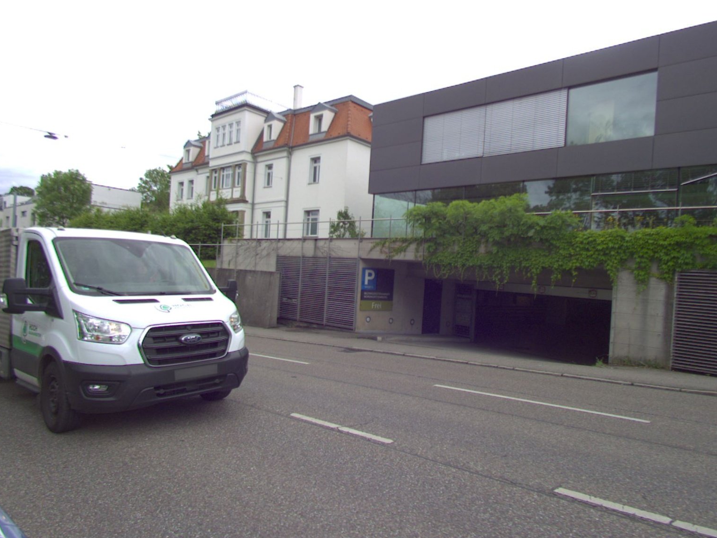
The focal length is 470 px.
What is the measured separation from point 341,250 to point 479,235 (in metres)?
5.67

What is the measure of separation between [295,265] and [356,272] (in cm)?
300

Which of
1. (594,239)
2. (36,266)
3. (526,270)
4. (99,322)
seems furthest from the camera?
(526,270)

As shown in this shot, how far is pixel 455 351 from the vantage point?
13.9 metres

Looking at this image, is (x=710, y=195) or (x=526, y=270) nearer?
(x=526, y=270)

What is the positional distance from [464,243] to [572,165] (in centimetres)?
604

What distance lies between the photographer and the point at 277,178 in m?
32.1

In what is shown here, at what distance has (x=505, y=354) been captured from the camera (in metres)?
15.3

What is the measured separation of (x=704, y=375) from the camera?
30.0 ft

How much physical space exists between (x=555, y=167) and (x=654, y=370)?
9214 mm

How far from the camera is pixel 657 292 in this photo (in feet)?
35.0

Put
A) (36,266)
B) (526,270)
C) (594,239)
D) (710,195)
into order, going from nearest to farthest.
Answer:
1. (36,266)
2. (594,239)
3. (526,270)
4. (710,195)

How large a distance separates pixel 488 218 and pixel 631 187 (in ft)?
17.1

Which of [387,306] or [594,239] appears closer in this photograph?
[594,239]

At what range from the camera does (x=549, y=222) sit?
11999 millimetres

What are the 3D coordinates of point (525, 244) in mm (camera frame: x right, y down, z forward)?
(4513, -645, 12697)

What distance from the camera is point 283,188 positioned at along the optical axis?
105 ft

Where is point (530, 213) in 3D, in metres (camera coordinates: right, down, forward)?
(4.60, -1.44, 12.52)

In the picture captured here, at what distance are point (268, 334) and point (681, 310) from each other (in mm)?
11943

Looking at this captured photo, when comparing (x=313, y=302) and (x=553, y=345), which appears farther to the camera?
(x=553, y=345)

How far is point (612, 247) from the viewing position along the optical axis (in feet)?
36.6

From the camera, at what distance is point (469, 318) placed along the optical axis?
62.0ft

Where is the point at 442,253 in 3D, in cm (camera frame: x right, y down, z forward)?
(255, -45, 1432)
